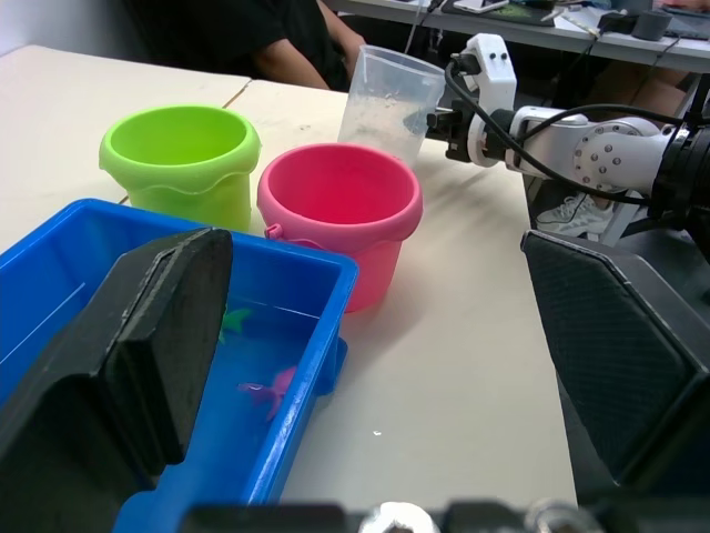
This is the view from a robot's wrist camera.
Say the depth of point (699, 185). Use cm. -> 32 centimetres
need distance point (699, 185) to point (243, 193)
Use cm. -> 34 centimetres
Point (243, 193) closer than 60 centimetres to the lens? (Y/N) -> Y
